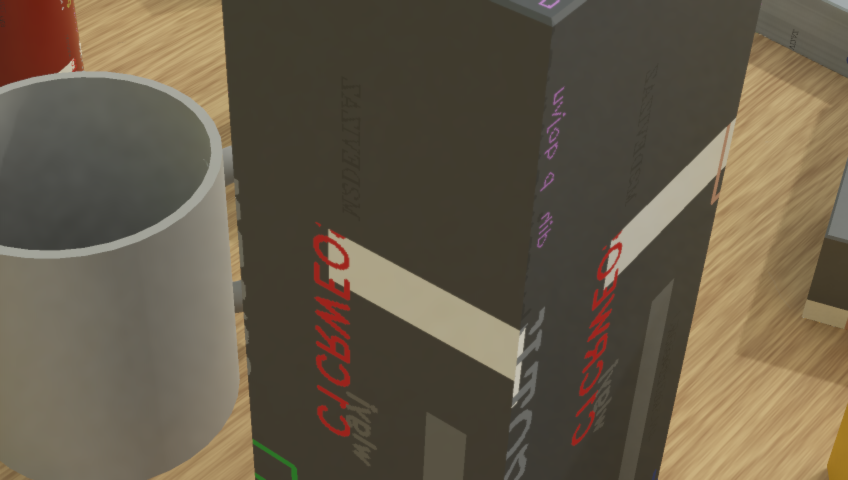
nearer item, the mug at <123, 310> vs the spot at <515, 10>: the spot at <515, 10>
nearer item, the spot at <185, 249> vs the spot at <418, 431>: the spot at <418, 431>
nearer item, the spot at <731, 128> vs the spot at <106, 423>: the spot at <731, 128>
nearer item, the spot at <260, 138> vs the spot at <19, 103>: the spot at <260, 138>
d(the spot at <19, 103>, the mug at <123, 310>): 3.1 inches
